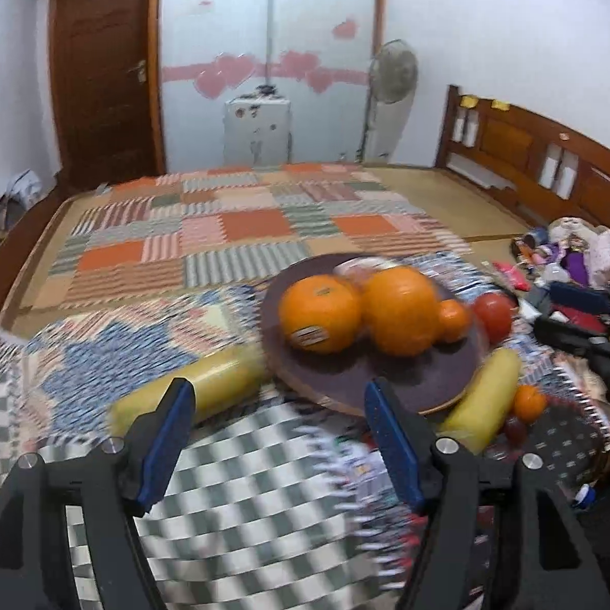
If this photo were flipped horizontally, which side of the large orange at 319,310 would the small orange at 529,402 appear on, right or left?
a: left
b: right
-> a: left
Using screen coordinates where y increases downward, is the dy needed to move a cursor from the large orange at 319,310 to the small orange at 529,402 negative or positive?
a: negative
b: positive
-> b: positive
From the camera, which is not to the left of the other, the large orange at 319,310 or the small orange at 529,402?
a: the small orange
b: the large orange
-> a: the small orange
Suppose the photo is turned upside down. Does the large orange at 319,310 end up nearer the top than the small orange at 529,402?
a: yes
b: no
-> b: no
